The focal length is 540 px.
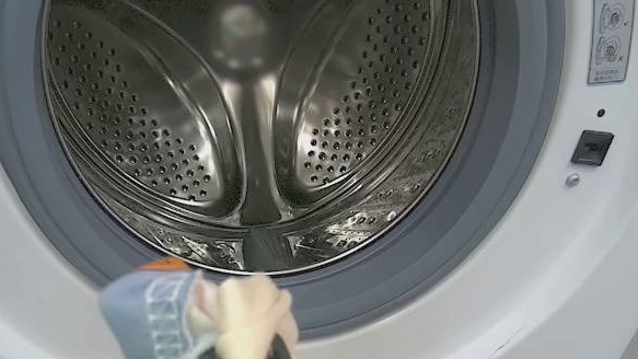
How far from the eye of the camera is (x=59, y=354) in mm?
324

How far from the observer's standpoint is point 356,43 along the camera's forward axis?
0.595 meters

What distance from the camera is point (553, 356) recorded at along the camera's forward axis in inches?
15.61

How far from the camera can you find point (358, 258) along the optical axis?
384 mm

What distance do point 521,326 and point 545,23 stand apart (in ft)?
0.652

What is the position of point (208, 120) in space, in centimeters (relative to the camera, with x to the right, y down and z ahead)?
(-12.0, -6.2, 58.1)

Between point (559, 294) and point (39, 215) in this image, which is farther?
point (559, 294)

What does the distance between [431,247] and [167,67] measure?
12.91 inches

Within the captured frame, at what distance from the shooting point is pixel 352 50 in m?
0.600

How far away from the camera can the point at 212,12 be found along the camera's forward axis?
0.539m

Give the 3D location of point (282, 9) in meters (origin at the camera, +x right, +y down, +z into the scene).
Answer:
(-0.038, -0.166, 0.559)

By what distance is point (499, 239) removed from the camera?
0.365 meters

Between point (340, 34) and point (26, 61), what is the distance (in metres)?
0.384

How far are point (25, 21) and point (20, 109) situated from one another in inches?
1.68

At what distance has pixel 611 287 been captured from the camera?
14.86 inches

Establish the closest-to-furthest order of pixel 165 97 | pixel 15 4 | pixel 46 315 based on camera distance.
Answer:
pixel 15 4 → pixel 46 315 → pixel 165 97

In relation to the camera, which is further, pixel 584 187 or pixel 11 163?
pixel 584 187

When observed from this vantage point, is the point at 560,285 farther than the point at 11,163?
Yes

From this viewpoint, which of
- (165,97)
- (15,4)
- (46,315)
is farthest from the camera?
(165,97)

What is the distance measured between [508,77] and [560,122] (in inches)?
1.66

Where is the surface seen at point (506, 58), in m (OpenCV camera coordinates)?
(0.102, -0.065, 0.323)

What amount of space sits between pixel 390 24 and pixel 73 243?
41.3 centimetres

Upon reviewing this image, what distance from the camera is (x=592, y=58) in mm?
323
